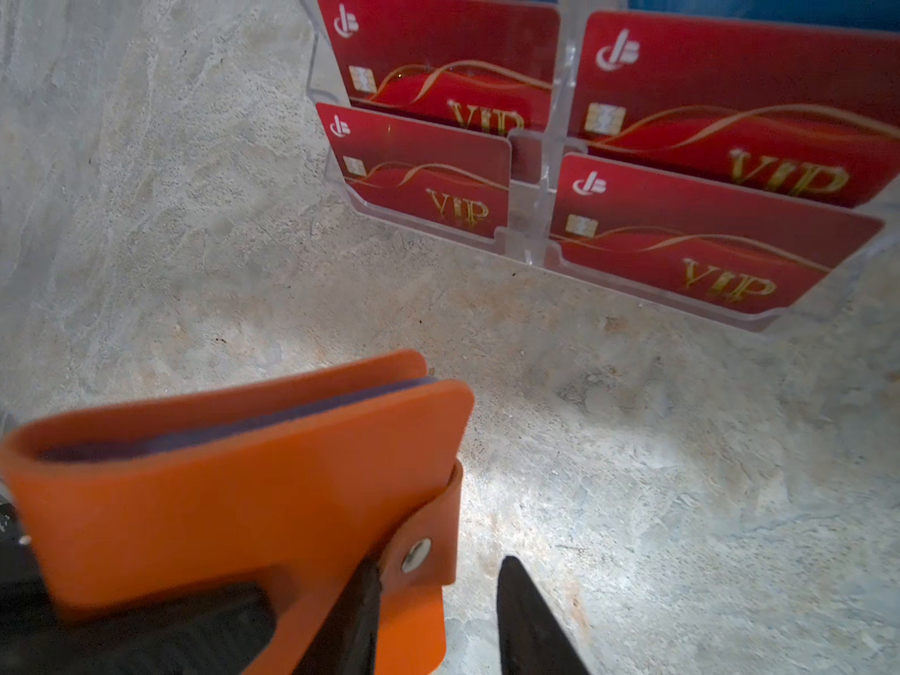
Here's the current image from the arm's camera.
Question: If the red credit card near (724, 244) were knocked directly away from the racked red card near (424, 170), would it slide toward the left or right edge of the picture?
Answer: right

Question: If the image is given a quarter turn clockwise, would the red credit card near (724, 244) end up below or above the racked red card near (424, 170)?
Answer: below

